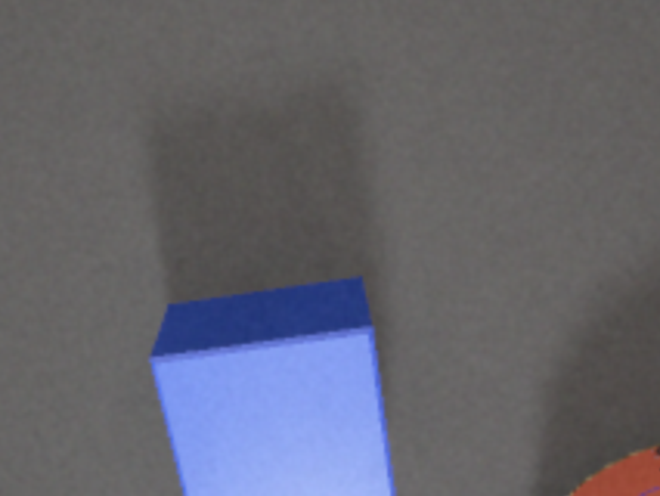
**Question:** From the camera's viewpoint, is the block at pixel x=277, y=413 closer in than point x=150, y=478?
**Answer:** yes

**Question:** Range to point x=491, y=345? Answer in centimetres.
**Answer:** From where the picture was taken, point x=491, y=345 is about 20.3 centimetres away.

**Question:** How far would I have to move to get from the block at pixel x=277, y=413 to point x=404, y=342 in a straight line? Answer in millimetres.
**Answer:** Measured point to point, the block at pixel x=277, y=413 and point x=404, y=342 are 43 millimetres apart.

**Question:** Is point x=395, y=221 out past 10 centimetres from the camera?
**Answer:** yes

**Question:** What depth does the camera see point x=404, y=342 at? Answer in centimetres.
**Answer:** Point x=404, y=342 is at a depth of 20.2 centimetres.

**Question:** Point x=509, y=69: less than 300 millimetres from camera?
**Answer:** yes

